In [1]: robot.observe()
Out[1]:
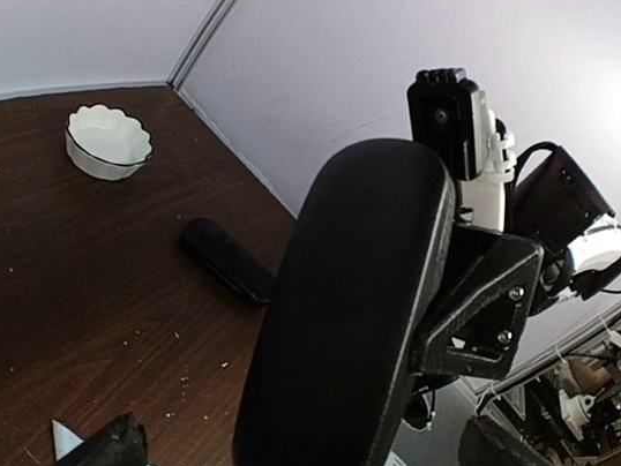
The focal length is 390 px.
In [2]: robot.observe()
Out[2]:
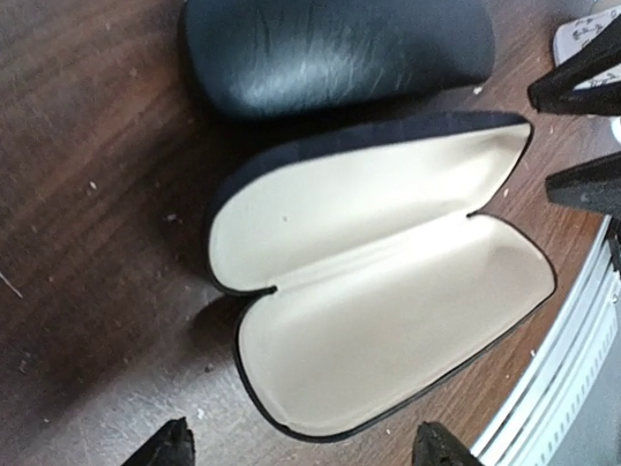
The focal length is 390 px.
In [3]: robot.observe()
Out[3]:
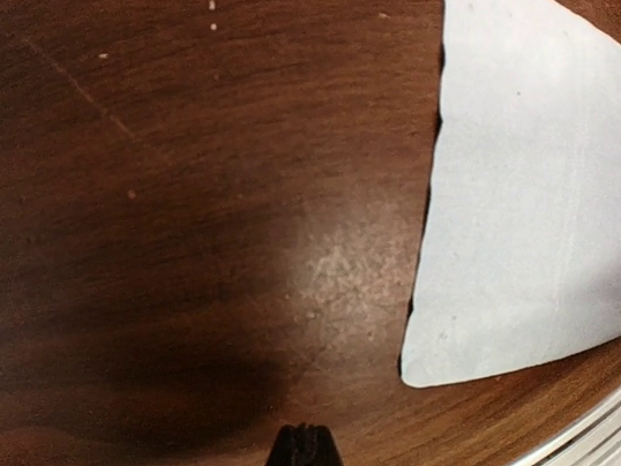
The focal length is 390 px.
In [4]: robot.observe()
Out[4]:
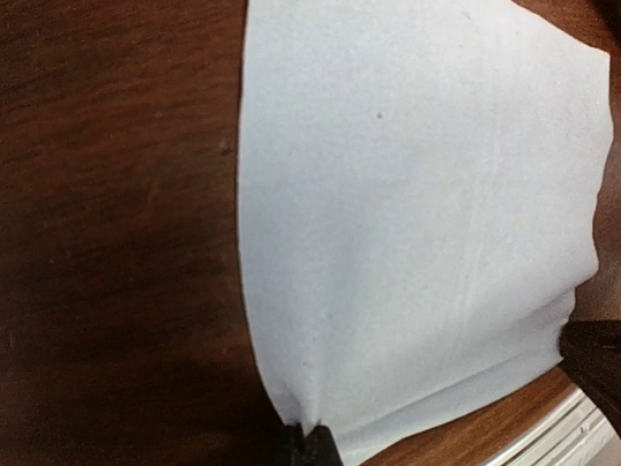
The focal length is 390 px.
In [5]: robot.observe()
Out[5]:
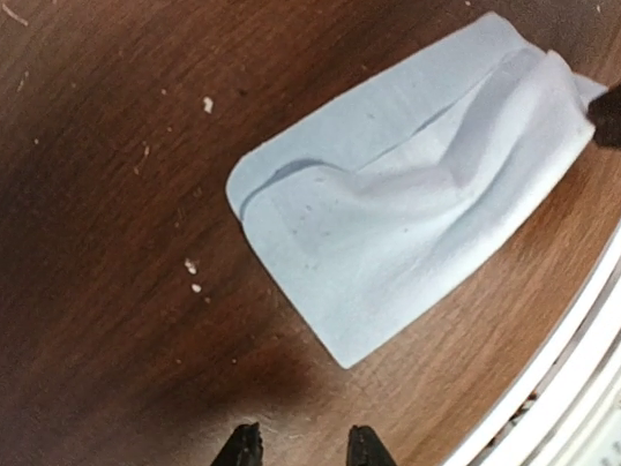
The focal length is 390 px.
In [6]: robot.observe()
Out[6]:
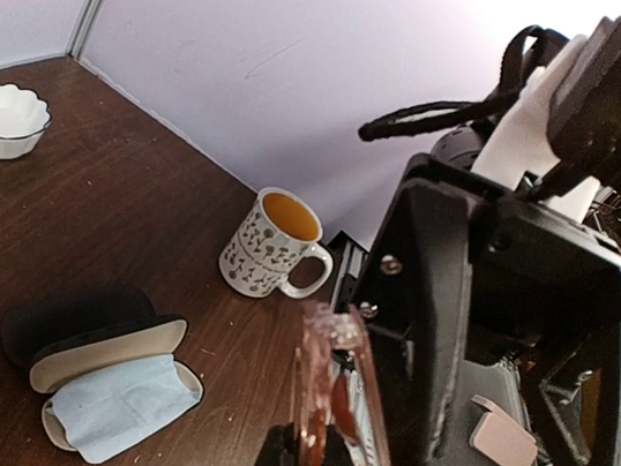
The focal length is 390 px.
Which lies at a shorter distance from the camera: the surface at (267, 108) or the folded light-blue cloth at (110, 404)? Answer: The folded light-blue cloth at (110, 404).
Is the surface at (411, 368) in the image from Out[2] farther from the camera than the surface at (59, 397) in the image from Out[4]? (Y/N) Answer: Y.
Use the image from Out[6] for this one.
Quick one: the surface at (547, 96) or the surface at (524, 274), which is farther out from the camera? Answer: The surface at (524, 274).
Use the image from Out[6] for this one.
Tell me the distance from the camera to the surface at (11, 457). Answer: 20.5 centimeters.
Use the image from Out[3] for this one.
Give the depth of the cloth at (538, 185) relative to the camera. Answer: 11.5 centimeters.
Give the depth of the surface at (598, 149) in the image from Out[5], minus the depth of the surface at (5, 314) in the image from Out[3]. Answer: 5.8 centimeters.
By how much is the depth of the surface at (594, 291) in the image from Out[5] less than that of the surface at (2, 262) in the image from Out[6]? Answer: 16.8 centimeters.
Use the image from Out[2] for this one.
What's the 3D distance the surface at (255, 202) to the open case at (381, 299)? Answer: 7.2 centimeters.
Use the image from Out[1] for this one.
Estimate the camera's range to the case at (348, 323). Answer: 12.7 centimeters.
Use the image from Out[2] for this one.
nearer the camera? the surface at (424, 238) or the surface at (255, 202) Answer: The surface at (255, 202).
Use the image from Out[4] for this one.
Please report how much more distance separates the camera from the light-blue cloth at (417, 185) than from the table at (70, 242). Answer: 2.4 centimeters.
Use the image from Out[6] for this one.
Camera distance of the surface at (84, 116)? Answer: 54.9 centimeters.
